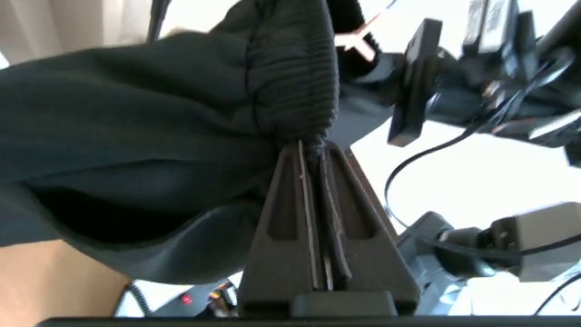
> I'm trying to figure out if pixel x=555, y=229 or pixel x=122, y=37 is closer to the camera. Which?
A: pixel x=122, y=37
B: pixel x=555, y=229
B
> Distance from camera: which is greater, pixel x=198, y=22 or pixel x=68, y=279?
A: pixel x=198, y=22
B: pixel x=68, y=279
A
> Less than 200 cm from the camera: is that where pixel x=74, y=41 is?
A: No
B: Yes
B
